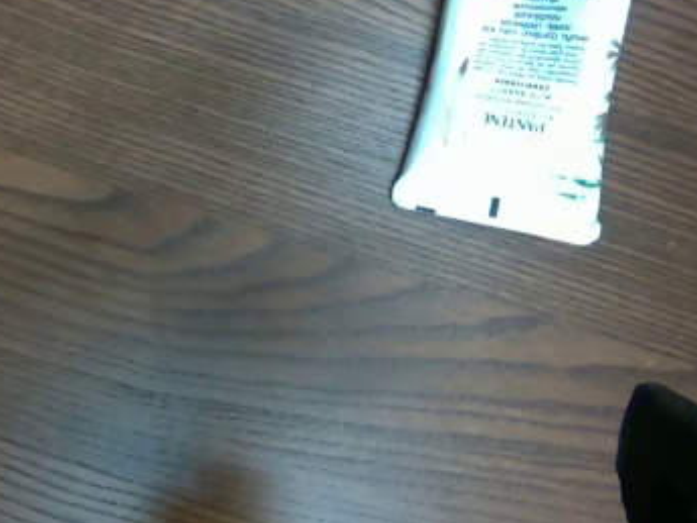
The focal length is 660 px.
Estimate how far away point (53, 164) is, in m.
0.27
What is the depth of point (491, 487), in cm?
27.6
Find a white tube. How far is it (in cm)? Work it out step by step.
Location: (502, 168)
Edges: (444, 11), (620, 35)
Apparent size = sqrt((620 - 444)**2 + (35 - 11)**2) = 178 px
Real size ~ 6.1 cm
Depth = focal length * real size / apparent size = 660 * 6.1 / 178 = 22.6 cm
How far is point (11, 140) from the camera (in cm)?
27.1
